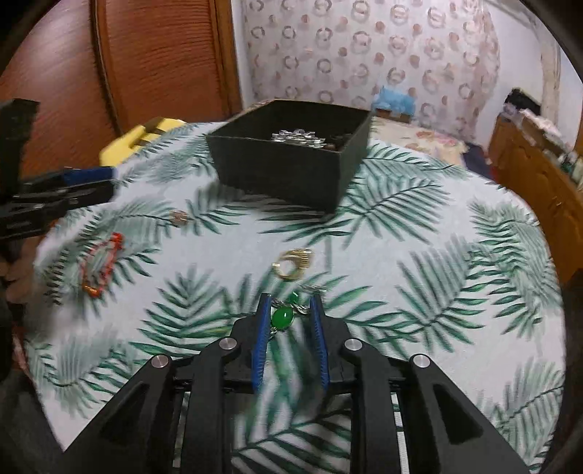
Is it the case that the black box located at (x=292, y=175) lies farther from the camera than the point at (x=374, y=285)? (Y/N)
Y.
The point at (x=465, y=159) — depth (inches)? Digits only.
32
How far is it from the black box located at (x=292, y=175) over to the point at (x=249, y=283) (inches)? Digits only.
3
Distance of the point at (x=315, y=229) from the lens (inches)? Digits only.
7
